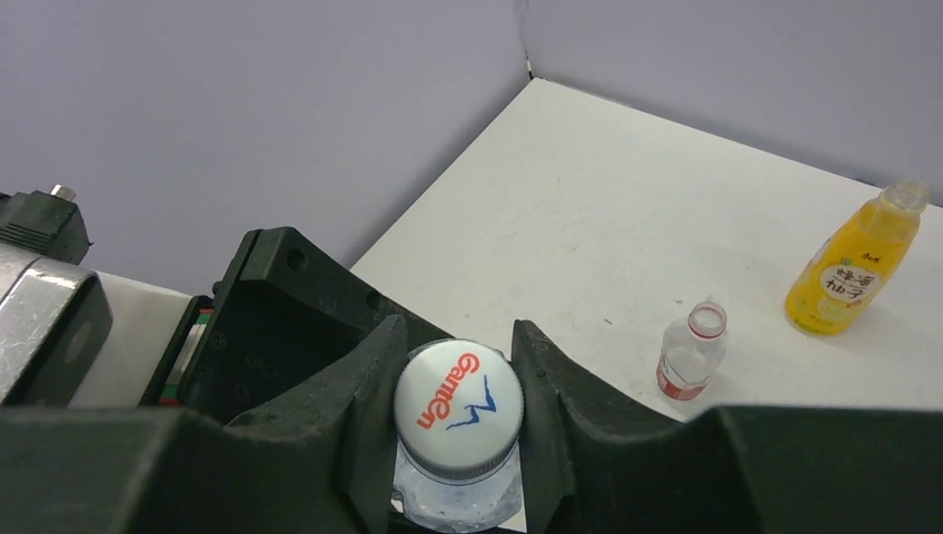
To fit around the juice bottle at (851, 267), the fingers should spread 0.063 m.
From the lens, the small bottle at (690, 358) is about 0.465 m away.
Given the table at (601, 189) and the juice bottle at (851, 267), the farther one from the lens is the table.
